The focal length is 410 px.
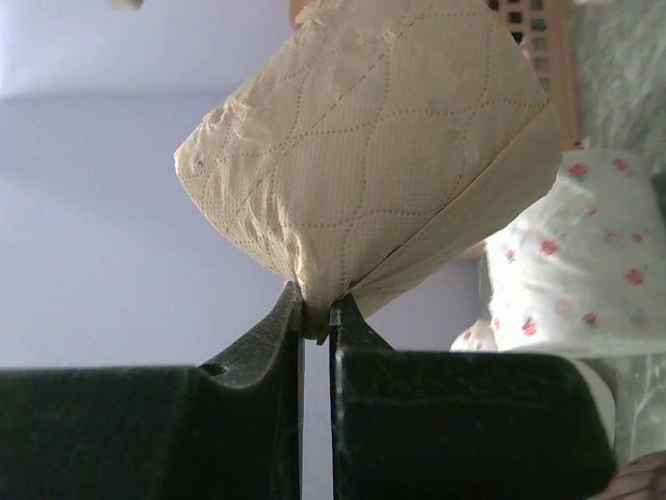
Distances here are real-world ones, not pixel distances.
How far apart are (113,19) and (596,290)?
2.312 ft

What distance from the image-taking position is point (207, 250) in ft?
2.280

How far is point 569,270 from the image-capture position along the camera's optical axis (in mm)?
227

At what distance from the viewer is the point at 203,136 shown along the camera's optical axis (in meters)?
0.150

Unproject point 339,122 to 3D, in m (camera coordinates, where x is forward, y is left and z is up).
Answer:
(0.131, 0.000, 0.040)

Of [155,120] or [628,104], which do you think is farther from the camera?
[155,120]

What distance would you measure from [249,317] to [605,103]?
551mm

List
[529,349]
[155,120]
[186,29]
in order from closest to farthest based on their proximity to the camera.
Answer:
[529,349] < [186,29] < [155,120]

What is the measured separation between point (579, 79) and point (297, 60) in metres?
0.323

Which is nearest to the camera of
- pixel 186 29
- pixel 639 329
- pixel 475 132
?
pixel 475 132

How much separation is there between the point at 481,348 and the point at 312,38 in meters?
0.312

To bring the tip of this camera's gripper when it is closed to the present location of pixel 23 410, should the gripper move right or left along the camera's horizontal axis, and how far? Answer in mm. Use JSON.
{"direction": "left", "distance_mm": 22}

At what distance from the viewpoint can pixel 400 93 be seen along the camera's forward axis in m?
0.129

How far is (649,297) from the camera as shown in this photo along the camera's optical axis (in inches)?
8.45

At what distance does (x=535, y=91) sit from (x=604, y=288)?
0.470 feet

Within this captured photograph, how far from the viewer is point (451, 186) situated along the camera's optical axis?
0.126 metres

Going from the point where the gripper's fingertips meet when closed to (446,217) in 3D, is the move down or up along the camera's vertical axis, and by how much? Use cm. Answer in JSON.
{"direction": "up", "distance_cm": 2.6}

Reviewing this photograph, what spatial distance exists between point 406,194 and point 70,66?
2.633ft

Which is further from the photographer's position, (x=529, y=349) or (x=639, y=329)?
(x=529, y=349)

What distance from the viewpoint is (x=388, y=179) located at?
12.6cm

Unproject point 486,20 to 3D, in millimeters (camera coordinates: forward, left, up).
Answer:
(127, -46, 71)

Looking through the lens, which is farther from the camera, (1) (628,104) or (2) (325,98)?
(1) (628,104)

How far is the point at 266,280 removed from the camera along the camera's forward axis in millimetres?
681

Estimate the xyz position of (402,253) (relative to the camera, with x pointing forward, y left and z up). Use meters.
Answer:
(0.131, -0.020, -0.002)

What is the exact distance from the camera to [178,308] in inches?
26.69

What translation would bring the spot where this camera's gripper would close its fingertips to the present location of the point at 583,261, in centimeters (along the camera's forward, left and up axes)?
(7.6, -13.7, 0.9)

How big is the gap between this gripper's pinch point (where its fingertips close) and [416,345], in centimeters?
53.6
